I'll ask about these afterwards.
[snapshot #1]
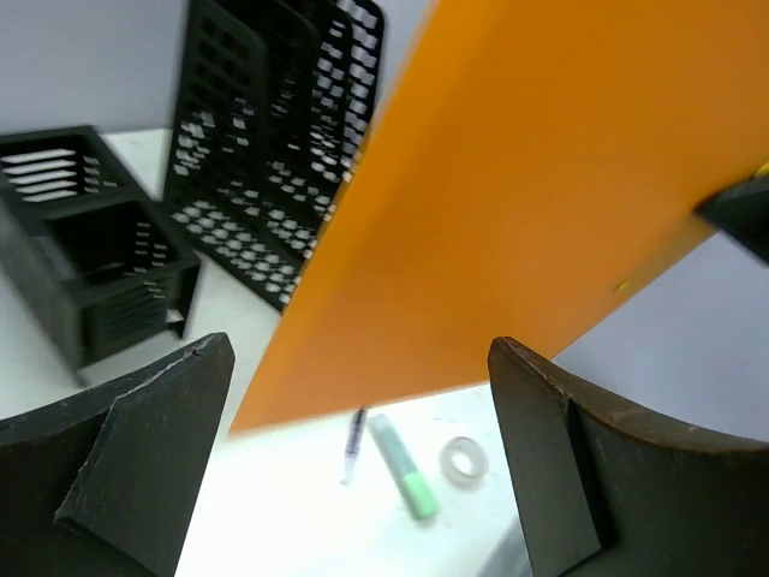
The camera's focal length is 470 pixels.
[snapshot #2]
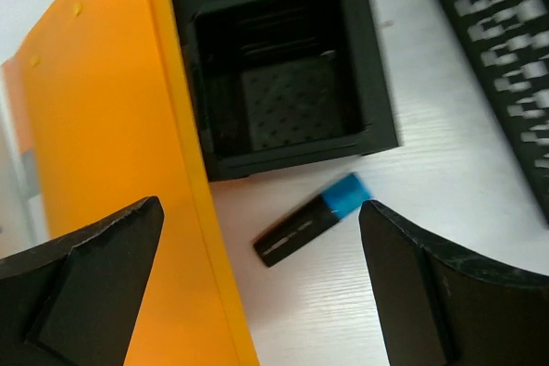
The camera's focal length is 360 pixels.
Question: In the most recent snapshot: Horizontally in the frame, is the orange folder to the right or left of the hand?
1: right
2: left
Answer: 2

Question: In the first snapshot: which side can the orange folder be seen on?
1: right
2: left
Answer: 1

